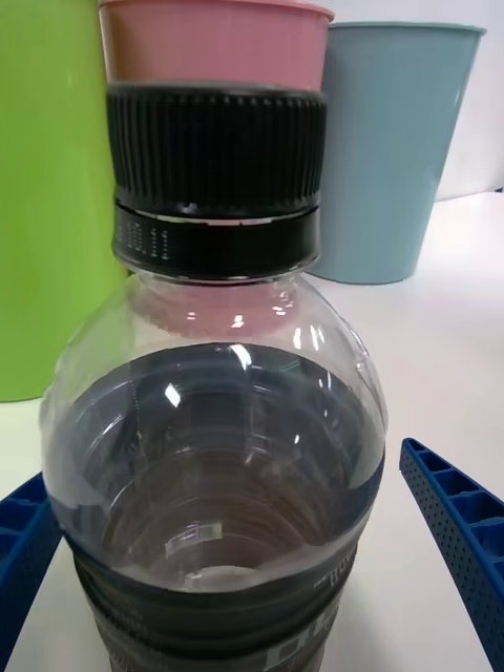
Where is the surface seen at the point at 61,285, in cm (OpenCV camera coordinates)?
(-11.3, -3.2, 24.4)

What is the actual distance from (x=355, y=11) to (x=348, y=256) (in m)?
0.27

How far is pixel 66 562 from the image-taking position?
0.579 feet

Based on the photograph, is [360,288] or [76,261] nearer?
[76,261]

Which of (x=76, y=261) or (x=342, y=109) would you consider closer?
(x=76, y=261)

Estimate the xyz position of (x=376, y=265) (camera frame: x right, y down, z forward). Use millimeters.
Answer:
(126, -73, 412)

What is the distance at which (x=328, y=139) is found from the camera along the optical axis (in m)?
0.37

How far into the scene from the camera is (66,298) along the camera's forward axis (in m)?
0.25

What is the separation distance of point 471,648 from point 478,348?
23.0 cm

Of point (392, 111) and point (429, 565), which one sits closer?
point (429, 565)

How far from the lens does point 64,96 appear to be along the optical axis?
0.675 ft

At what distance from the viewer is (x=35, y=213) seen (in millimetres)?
217

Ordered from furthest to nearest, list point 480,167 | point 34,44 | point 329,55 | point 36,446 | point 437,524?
point 480,167 > point 329,55 > point 36,446 > point 34,44 > point 437,524

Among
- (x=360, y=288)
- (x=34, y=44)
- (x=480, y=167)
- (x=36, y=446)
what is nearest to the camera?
(x=34, y=44)

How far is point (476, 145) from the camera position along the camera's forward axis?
0.70 meters

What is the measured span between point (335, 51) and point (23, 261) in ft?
0.95

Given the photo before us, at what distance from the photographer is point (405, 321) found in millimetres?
365

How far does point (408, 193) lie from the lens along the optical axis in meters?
0.38

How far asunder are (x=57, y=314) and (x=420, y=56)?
0.33 m

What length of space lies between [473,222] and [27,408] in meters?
0.65

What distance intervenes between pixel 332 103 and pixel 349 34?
49 millimetres

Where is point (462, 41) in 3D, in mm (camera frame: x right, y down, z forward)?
(167, -234, 322)

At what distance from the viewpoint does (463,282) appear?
1.439 ft
